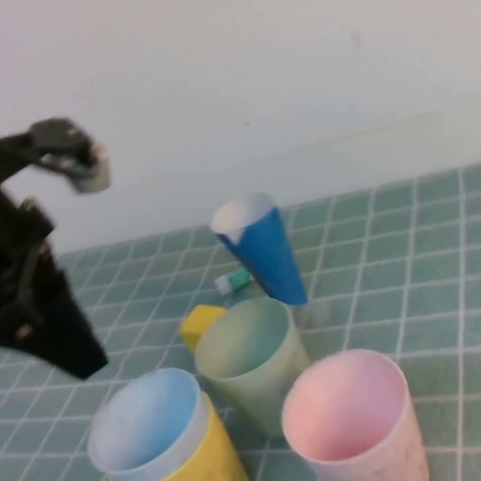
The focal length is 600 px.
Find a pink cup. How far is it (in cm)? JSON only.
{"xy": [348, 411], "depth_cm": 40.3}
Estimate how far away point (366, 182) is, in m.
0.70
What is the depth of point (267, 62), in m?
0.63
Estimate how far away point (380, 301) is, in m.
0.55
